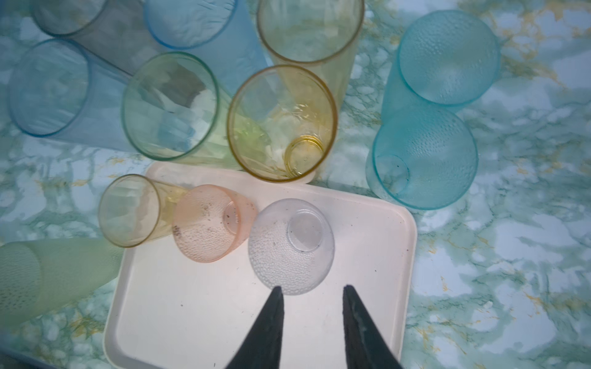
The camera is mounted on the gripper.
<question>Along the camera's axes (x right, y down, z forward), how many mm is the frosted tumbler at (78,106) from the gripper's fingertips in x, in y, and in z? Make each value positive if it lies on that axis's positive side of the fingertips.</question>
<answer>[-191, -106, 76]</answer>
